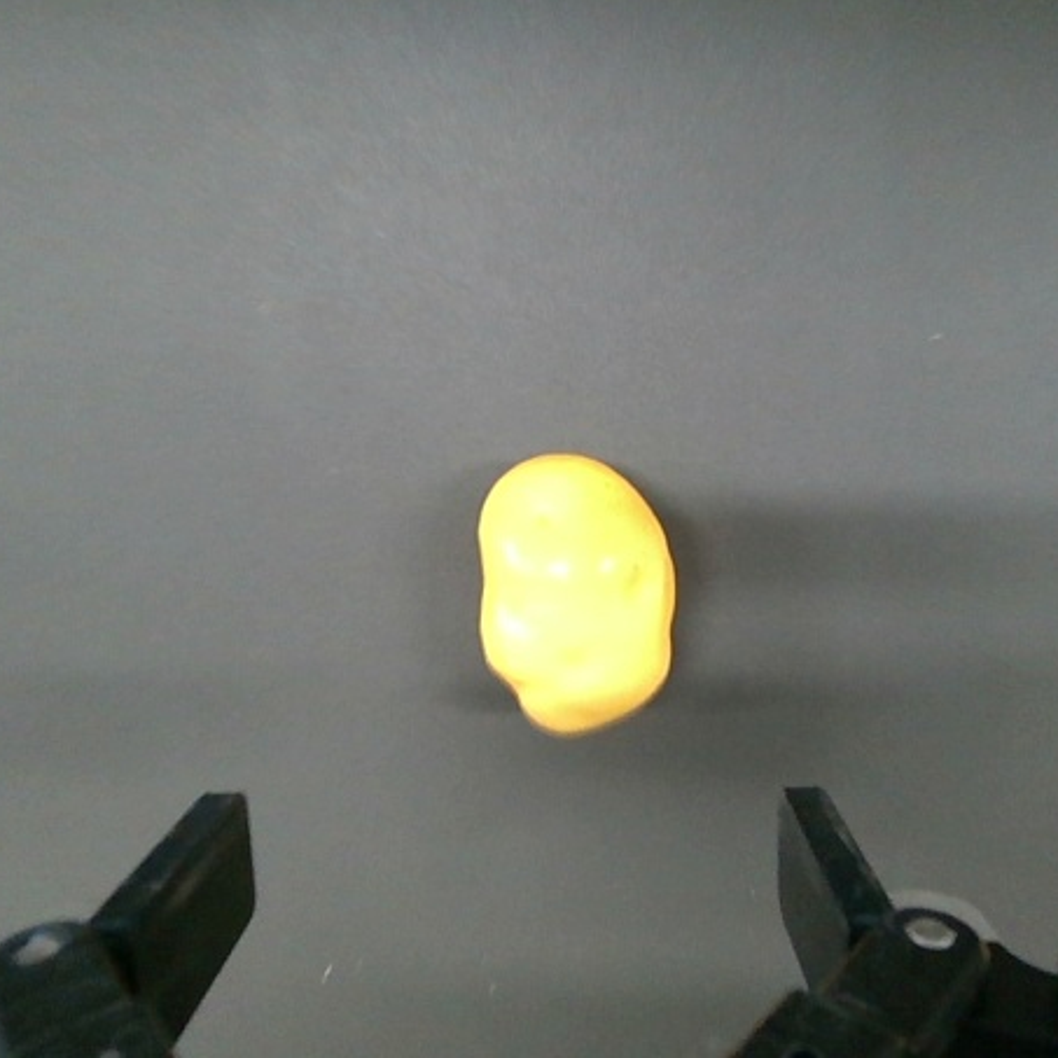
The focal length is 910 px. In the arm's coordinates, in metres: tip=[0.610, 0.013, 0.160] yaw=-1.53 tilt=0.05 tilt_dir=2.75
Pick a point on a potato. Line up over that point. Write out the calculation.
Potato: pixel (573, 594)
Spot straight below the gripper: (550, 656)
Offset right in the image ≈ 0.008 m
Offset up in the image ≈ 0.020 m
Image right, in the arm's axes = (cos(yaw), sin(yaw)) = (cos(-1.53), sin(-1.53)) = (0.041, -0.999)
Image up, in the arm's axes = (-sin(yaw), cos(yaw)) = (0.999, 0.041)
Move = offset right × image right + offset up × image up = 0.008 × (0.041, -0.999) + 0.020 × (0.999, 0.041) = (0.020, -0.007) m
Goal = tip + move = (0.610, 0.013) + (0.020, -0.007) = (0.630, 0.006) m
Distance to move = √(0.020² + (-0.007)²) = 0.021 m
Already lined up (within 0.02 m)? 0.021 ≥ 0.02, so no
